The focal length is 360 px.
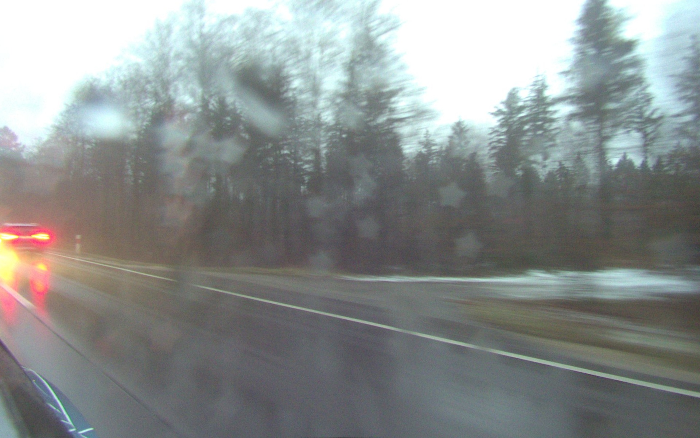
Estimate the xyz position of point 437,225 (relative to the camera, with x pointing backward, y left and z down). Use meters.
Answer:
(-19.32, -4.92, 0.38)

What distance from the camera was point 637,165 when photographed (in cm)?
999

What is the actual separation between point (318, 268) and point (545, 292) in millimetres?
8384

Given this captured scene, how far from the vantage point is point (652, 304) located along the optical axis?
9566 millimetres

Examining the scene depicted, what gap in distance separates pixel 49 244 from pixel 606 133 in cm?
2252

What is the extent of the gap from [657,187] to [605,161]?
9.38 ft

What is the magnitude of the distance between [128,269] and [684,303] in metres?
17.0

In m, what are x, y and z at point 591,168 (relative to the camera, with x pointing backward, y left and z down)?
(-9.93, -6.74, -1.32)

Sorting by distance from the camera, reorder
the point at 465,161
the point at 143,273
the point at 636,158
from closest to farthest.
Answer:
the point at 636,158, the point at 143,273, the point at 465,161

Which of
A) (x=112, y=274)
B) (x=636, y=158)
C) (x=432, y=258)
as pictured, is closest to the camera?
(x=636, y=158)

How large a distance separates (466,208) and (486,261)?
16.5ft

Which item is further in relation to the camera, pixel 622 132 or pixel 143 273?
pixel 143 273

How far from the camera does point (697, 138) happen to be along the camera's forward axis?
9.36m

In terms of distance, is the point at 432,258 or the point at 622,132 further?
the point at 432,258

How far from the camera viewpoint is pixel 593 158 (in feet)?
28.9

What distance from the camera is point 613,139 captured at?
908 centimetres

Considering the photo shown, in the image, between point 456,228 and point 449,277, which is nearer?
point 449,277

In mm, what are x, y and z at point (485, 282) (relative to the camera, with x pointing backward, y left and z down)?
(-14784, -5730, 2551)

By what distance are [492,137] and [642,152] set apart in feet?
30.5

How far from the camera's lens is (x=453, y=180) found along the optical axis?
19.0m

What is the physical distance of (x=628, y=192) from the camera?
29.1ft

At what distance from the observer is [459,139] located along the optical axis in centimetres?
1782

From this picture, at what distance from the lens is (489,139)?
59.5 ft
